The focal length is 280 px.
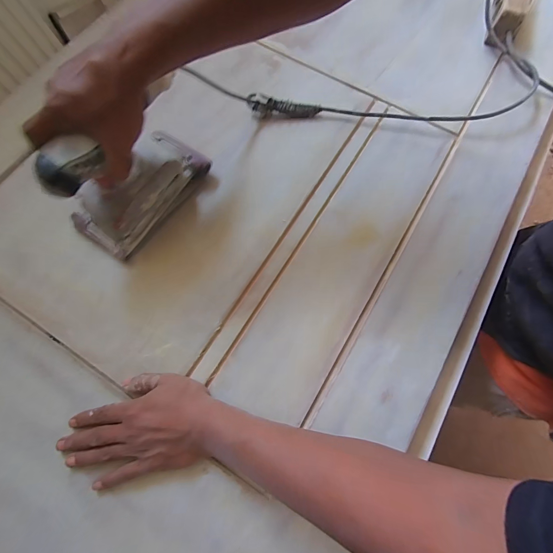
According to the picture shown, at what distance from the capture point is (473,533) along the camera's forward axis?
176mm

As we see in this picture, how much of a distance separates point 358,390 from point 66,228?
1.523ft

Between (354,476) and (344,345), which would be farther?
(344,345)

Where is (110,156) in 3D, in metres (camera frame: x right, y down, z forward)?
(-0.175, -0.126, 0.296)

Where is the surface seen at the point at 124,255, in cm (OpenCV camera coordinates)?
(-21.5, -3.0, 39.8)

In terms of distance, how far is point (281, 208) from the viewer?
43.6 cm

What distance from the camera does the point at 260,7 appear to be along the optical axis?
250mm

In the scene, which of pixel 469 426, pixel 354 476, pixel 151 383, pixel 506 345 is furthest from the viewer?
pixel 469 426

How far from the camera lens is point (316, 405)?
0.350 m

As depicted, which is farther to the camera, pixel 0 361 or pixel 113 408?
pixel 0 361

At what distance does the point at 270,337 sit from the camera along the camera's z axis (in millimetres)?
380

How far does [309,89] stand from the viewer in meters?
0.506

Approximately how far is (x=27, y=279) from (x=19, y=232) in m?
0.074

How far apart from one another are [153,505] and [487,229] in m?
0.566

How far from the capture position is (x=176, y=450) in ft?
1.007

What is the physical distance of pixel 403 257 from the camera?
40.8 centimetres

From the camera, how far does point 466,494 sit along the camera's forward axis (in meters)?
0.196

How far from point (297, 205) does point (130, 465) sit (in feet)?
1.290

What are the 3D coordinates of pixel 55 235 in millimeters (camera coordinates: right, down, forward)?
(-321, -60, 409)

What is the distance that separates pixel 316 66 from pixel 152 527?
2.381 feet

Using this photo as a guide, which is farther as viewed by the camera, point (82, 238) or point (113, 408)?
point (82, 238)

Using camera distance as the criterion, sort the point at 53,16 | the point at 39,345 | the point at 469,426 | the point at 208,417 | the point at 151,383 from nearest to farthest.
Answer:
the point at 208,417 → the point at 151,383 → the point at 39,345 → the point at 53,16 → the point at 469,426

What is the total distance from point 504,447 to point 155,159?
64.12 inches
